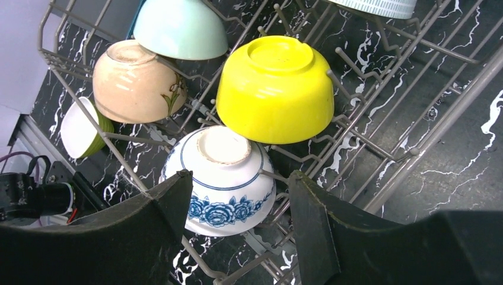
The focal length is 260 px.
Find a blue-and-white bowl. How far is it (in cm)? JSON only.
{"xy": [226, 158], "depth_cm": 21.9}
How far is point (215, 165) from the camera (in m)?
0.213
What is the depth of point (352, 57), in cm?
31.7
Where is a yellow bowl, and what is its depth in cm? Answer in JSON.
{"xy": [274, 95], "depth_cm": 19.6}
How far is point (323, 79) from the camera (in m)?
0.205
